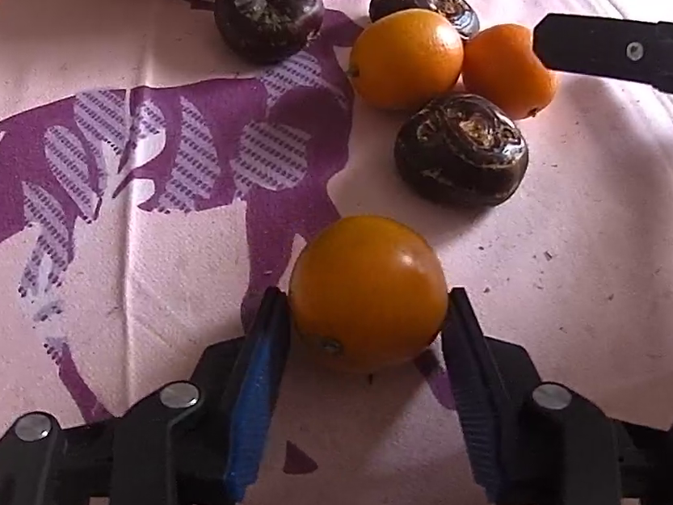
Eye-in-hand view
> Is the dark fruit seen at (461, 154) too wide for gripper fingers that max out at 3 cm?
yes
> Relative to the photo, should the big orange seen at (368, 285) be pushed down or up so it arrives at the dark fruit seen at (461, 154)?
up
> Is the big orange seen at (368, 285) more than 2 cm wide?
yes
